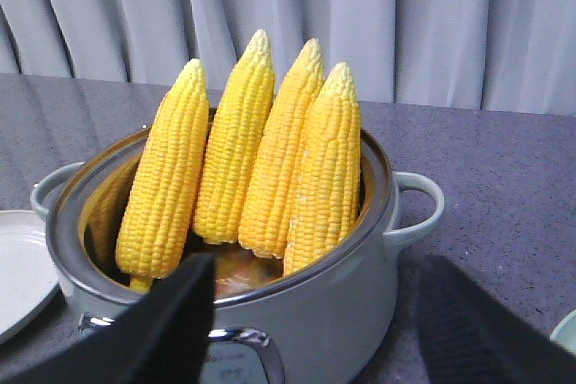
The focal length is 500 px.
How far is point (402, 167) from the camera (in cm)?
59.8
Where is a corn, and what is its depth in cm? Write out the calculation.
Position in the image: (152, 237)
Edge pixels: (138, 166), (197, 183)
Size in the image = sqrt((197 - 138)**2 + (183 - 166)**2) = 61 px
Actual size ~ 4.7 cm
Distance from the camera = focal length * actual size / size in the image = 500 * 4.7 / 61 = 38.5 cm
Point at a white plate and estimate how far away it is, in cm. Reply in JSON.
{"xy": [27, 272], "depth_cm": 47.6}
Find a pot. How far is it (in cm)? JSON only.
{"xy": [294, 337], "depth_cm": 27.9}
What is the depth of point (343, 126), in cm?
36.1
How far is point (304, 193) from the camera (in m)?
0.354
